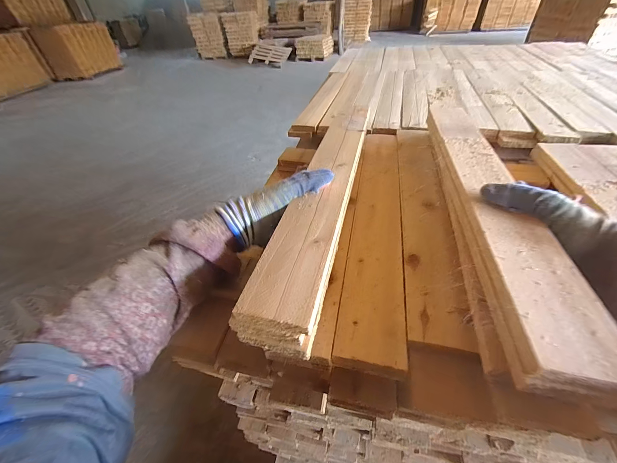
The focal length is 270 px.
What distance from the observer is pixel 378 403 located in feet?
0.839

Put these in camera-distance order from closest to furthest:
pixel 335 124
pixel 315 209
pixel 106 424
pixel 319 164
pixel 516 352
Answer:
pixel 516 352 → pixel 106 424 → pixel 315 209 → pixel 319 164 → pixel 335 124

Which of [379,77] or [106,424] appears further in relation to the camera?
[379,77]

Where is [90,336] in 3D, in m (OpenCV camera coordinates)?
(-0.181, 0.087, 0.223)

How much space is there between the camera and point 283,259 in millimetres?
244

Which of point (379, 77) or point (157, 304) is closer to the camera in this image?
point (157, 304)

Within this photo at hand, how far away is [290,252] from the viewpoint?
0.249 meters

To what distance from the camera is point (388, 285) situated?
28.2 centimetres

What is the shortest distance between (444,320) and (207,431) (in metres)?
2.010

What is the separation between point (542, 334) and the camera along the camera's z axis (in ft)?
0.580

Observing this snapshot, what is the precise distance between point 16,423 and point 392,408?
28.2cm

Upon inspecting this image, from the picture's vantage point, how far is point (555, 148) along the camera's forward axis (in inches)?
19.31

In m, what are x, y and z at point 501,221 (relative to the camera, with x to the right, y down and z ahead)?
(0.191, -0.010, 0.265)

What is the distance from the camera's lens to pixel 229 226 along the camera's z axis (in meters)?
0.296

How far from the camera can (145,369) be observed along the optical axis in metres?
0.256

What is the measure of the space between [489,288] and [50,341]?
1.174 ft

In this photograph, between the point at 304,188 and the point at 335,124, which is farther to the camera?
the point at 335,124

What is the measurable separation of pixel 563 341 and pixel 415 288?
0.118 metres

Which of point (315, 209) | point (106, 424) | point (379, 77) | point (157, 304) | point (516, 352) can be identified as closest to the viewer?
point (516, 352)

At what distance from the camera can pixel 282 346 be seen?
0.214 metres

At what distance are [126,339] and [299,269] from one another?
16.4 centimetres

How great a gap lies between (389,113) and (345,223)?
1.488 ft

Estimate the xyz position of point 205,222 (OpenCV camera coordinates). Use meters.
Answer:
(-0.111, -0.010, 0.289)
